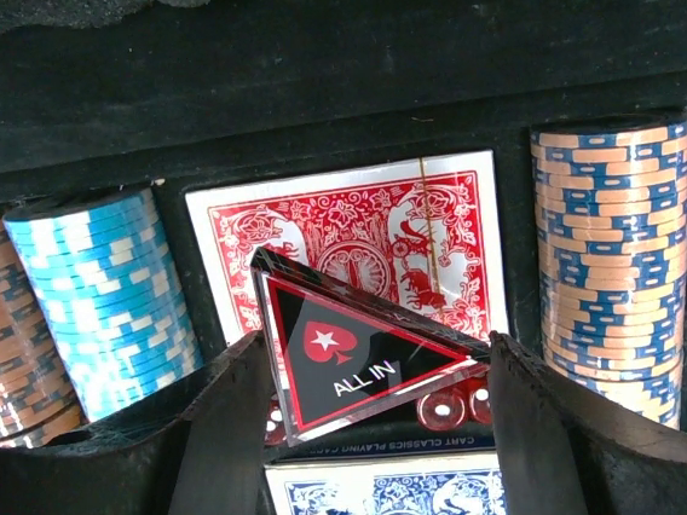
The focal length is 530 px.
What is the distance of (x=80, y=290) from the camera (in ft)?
0.49

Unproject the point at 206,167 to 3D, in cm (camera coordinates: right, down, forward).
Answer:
(-3.6, -2.4, 14.1)

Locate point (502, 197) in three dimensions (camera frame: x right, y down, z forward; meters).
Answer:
(0.046, -0.017, 0.147)

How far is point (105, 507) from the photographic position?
2.37 inches

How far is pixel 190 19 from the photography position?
0.368 ft

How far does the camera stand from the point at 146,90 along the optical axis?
11.9 centimetres

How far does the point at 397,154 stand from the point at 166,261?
7.6cm

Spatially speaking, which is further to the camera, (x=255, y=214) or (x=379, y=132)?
(x=255, y=214)

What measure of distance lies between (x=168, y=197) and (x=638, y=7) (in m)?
0.13

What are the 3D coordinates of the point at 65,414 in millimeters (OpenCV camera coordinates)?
(-91, 52, 181)

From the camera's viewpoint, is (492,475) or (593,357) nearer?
(593,357)

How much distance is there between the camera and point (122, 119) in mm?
124

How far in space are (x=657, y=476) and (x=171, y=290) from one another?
0.460 feet

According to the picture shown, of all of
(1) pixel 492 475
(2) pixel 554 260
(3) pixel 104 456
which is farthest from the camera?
(1) pixel 492 475

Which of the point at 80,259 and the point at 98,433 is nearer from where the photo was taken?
the point at 98,433

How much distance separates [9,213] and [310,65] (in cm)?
9.8

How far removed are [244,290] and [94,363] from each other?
0.153ft

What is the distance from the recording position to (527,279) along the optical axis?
15.4 cm

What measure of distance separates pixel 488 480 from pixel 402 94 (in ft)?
0.44

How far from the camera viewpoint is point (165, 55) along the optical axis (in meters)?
0.12

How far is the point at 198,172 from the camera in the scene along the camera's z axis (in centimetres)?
14.4

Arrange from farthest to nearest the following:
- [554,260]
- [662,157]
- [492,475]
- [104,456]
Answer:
[492,475]
[554,260]
[662,157]
[104,456]

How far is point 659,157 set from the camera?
11.8 centimetres
